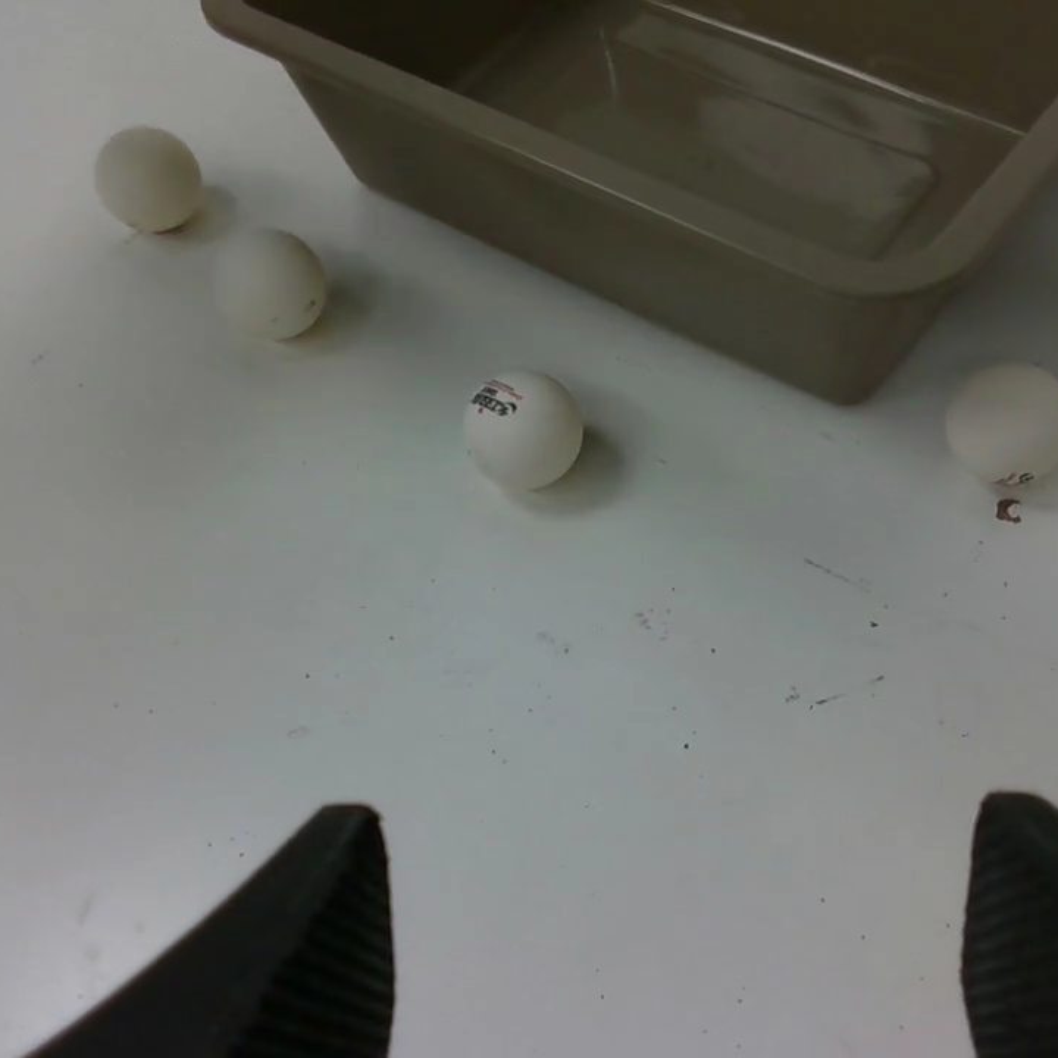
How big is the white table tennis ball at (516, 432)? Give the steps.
Physical size ≈ 3.8 cm
Endpoints: (466, 445), (580, 416)
Size in pixels = √((580 - 466)² + (445 - 416)²) = 118 px
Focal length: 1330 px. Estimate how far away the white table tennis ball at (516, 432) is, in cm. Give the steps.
Distance from the camera = focal length × physical size / size in pixels = 1330 × 3.8 / 118 = 42.8 cm
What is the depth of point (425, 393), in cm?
48.6
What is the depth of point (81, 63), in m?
0.61
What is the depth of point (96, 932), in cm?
37.7
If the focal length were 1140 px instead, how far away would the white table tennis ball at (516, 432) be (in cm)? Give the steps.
Distance from the camera = focal length × physical size / size in pixels = 1140 × 3.8 / 118 = 36.7 cm
